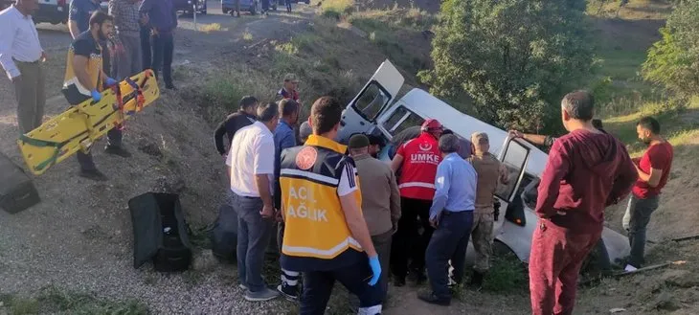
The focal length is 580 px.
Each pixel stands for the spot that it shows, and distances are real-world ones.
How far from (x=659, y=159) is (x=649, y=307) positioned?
160cm

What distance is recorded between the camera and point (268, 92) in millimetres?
12055

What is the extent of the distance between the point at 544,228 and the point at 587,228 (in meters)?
0.28

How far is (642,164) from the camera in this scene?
627cm

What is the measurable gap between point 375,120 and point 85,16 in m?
4.59

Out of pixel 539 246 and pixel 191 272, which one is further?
pixel 191 272

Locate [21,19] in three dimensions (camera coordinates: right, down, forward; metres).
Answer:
(-3.38, -1.42, 5.96)

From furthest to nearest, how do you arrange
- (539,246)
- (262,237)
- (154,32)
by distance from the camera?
1. (154,32)
2. (262,237)
3. (539,246)

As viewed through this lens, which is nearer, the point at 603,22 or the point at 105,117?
the point at 105,117

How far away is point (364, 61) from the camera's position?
846 inches

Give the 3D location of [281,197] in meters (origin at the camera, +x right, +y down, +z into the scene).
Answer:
(-0.47, 0.28, 3.99)

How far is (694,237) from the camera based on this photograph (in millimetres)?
7629

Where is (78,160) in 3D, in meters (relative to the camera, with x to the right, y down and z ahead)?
(-2.98, 0.03, 6.38)

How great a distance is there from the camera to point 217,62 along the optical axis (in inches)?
513

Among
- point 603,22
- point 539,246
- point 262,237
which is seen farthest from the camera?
point 603,22

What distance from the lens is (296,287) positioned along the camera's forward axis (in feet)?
16.7

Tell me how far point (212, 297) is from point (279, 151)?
4.59 feet

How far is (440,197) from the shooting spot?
5141mm

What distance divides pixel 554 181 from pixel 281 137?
2450 millimetres

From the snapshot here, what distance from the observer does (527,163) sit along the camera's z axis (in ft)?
23.7

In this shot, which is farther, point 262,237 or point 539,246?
point 262,237

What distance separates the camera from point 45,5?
13328 mm

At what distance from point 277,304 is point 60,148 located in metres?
2.83
